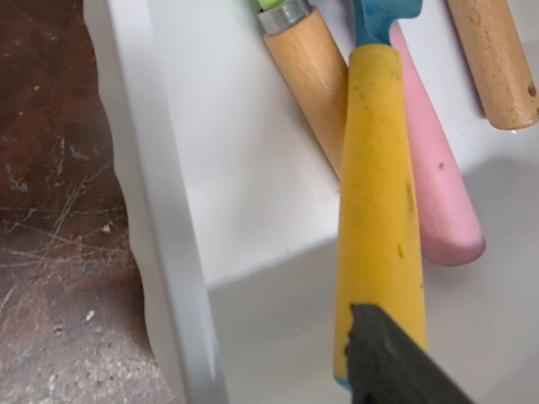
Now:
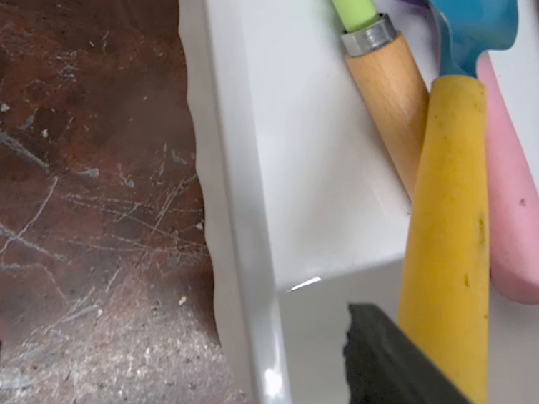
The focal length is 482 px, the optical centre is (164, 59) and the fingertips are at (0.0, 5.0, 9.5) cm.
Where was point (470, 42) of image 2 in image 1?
[381, 12]
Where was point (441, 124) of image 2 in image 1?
[362, 95]
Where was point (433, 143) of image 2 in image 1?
[356, 115]
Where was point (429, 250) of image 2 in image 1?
[361, 225]
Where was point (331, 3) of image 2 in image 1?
out of view
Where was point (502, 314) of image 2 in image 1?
[432, 280]
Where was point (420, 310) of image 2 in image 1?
[358, 287]
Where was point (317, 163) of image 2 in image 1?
[243, 148]
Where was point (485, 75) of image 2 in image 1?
[398, 43]
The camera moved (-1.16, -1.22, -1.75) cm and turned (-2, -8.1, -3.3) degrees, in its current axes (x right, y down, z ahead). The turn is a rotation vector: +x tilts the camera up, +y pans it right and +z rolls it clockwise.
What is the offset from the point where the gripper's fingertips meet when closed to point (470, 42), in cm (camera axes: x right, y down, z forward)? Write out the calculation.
In image 1: (381, 12)
Lens distortion: small
With the camera's turn undone = (381, 12) rotated by (2, 8.1, 3.3) degrees = (473, 6)
Shift in y = 6 - 42 = -36 px
Pixels from centre = 6 - 59 = -53 px
Depth = (focal length * move down - pixels from centre * move ahead) / shift = (482 * (-1.22) - (-53) * (-1.75)) / (-36) = (-588.04 - 92.75) / (-36) = -680.79 / (-36) = 18.9 cm
Right of the camera = (x - centre x) * depth / focal length = (470 - 164) * 18.9 / 482 = 12.0 cm
Down from the camera = (y - centre y) * depth / focal length = (42 - 59) * 18.9 / 482 = -0.7 cm
Offset = (right, down, depth) - fingertips = (12.0, -0.7, 18.9) - (0.0, 5.0, 9.5) = (12.0, -5.7, 9.4) cm
Between the fingers? no
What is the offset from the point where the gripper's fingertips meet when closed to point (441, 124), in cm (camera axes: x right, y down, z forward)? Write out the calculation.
In image 1: (362, 95)
Lens distortion: small
With the camera's turn undone = (362, 95) rotated by (2, 8.1, 3.3) degrees = (444, 94)
Shift in y = 94 - 124 = -30 px
Pixels from centre = 94 - 59 = 35 px
Depth = (focal length * move down - pixels from centre * move ahead) / shift = (482 * (-1.22) - 35 * (-1.75)) / (-30) = (-588.04 - (-61.25)) / (-30) = -526.79 / (-30) = 17.6 cm
Right of the camera = (x - centre x) * depth / focal length = (441 - 164) * 17.6 / 482 = 10.1 cm
Down from the camera = (y - centre y) * depth / focal length = (124 - 59) * 17.6 / 482 = 2.4 cm
Offset = (right, down, depth) - fingertips = (10.1, 2.4, 17.6) - (0.0, 5.0, 9.5) = (10.1, -2.6, 8.1) cm
Between the fingers? no
